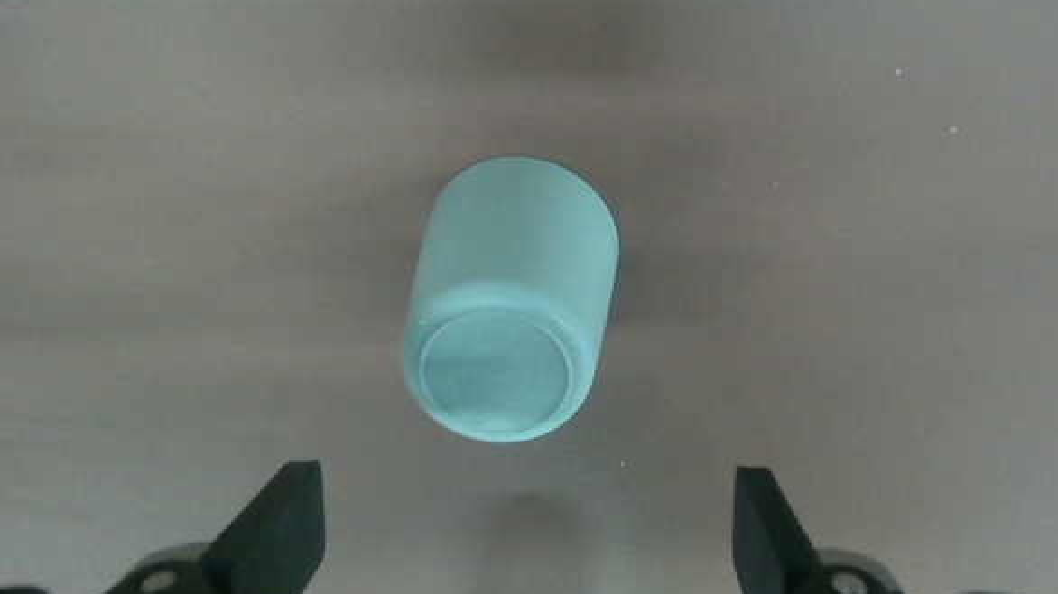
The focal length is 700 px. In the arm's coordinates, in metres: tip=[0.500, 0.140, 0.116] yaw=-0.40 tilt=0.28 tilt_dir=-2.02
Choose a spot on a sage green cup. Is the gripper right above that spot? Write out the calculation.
Sage green cup: pixel (510, 320)
Where the gripper would land: (545, 379)
Offset right in the picture ≈ -0.009 m
Offset up in the picture ≈ 0.021 m
Picture right, in the arm's axes = (cos(yaw), sin(yaw)) = (cos(-0.40), sin(-0.40)) = (0.921, -0.389)
Picture up, in the arm's axes = (-sin(yaw), cos(yaw)) = (0.389, 0.921)
Move = offset right × picture right + offset up × picture up = -0.009 × (0.921, -0.389) + 0.021 × (0.389, 0.921) = (0.000, 0.023) m
New position = tip + move = (0.500, 0.140) + (0.000, 0.023) = (0.500, 0.163) m
Distance to move = √(0.000² + 0.023²) = 0.023 m
Lined up (within 0.02 m)? 0.023 ≥ 0.02, so no
